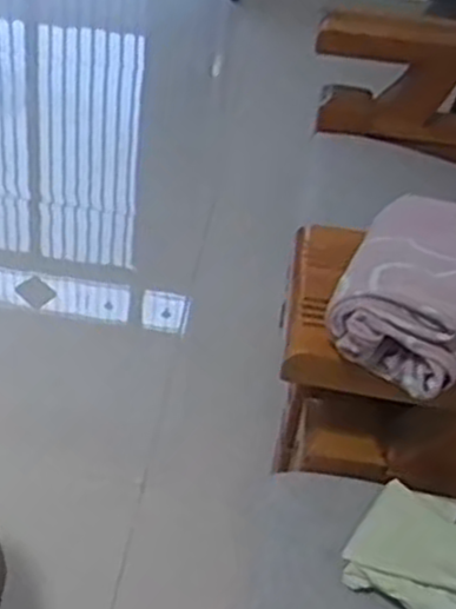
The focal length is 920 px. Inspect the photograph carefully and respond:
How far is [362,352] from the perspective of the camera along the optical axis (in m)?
0.743

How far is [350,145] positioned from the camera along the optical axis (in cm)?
142.9

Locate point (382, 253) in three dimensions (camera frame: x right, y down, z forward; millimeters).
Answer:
(133, -42, 818)

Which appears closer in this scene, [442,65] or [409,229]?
[409,229]

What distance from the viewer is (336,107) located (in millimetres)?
1409

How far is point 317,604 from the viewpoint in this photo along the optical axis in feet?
2.449

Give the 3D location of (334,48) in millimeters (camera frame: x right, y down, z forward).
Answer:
(148, -358, 1366)

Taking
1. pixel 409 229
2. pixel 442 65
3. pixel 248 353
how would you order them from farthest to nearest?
pixel 248 353 > pixel 442 65 > pixel 409 229

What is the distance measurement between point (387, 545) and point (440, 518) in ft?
0.211

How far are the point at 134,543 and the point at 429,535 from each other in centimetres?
44.2

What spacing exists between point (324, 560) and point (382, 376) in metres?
0.168

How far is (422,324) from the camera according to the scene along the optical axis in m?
0.719

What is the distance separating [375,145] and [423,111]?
0.265ft

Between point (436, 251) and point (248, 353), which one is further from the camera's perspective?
point (248, 353)

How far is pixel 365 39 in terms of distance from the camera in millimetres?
1344

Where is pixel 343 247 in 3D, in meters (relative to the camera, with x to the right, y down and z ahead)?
(0.108, -0.052, 0.888)

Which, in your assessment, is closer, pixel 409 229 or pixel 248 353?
pixel 409 229

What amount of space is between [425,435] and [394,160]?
0.688m

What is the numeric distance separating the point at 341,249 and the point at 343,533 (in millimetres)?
268

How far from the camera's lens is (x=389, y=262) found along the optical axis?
801 millimetres

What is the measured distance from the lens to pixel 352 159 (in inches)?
57.49

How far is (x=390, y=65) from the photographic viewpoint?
1358 millimetres

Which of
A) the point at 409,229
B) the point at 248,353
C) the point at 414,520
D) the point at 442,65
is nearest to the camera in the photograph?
the point at 414,520
